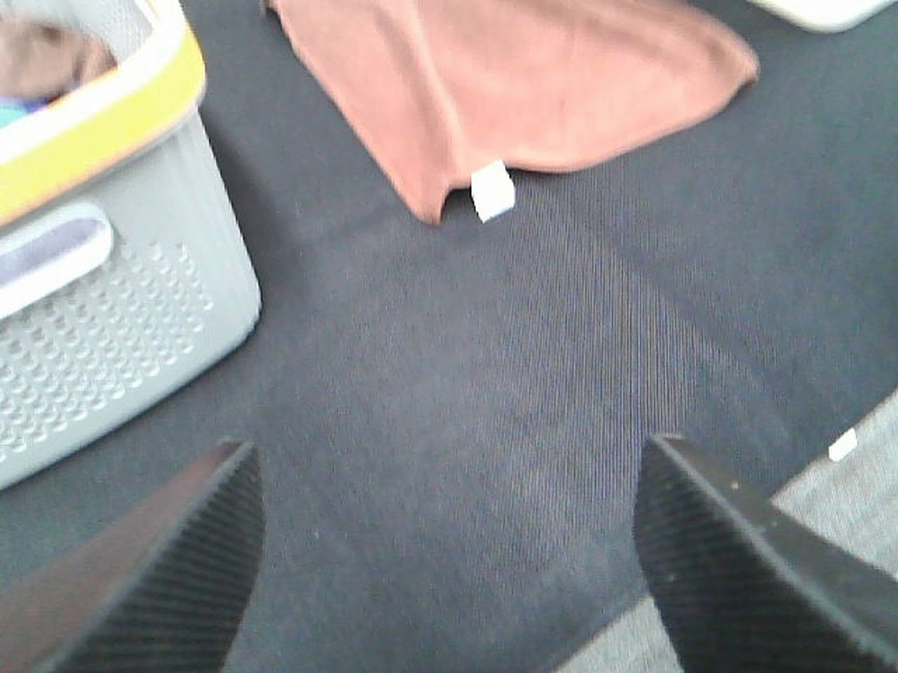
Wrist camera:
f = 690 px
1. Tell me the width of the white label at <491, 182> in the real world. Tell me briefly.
I'd estimate 3.1 cm.
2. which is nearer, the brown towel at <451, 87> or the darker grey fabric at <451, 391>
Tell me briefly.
The darker grey fabric, by the look of it.
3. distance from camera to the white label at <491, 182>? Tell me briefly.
About 48.5 cm from the camera.
